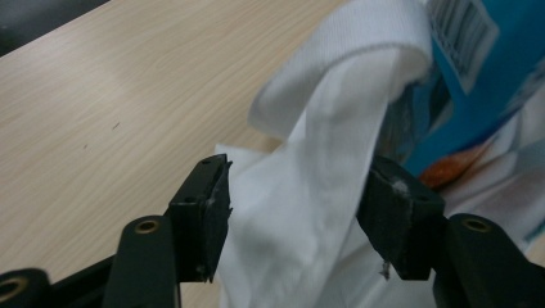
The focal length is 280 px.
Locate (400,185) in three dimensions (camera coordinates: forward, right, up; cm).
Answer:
(7.8, 3.6, -0.9)

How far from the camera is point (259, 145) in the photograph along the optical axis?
25.5 centimetres

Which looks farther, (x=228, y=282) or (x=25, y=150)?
(x=25, y=150)

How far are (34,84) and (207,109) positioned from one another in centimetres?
20.5

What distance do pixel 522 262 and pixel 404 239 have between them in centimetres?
2.3

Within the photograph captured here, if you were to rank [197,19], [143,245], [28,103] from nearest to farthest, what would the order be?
[143,245], [28,103], [197,19]

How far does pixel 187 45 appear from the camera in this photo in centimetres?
32.9

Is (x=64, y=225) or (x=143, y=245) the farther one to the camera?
(x=64, y=225)

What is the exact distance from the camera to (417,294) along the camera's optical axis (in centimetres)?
19.0

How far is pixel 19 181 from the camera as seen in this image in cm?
24.7

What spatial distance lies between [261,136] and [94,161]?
0.511 feet

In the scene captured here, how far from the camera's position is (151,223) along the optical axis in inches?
2.75

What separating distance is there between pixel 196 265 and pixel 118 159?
8.61 inches

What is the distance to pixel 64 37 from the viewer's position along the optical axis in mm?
347

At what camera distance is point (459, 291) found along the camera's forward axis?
0.200ft

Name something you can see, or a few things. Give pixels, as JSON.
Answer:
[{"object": "snack bag", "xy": [489, 84]}, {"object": "white tote cloth", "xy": [360, 77]}]

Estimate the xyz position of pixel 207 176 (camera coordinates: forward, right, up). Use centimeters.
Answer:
(8.7, -2.0, -0.7)

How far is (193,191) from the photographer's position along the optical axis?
0.256ft
